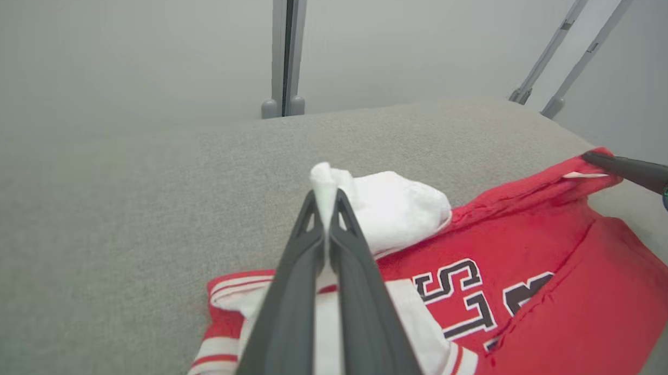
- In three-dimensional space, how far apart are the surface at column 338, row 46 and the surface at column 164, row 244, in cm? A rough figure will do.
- Roughly 59 cm
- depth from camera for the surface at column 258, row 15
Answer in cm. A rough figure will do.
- Roughly 50 cm
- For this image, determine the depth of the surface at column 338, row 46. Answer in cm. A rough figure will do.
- Roughly 63 cm
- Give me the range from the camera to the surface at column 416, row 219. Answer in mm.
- Roughly 153 mm
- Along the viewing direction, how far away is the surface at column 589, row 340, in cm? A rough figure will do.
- Roughly 18 cm
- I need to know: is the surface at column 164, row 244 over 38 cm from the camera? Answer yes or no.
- No
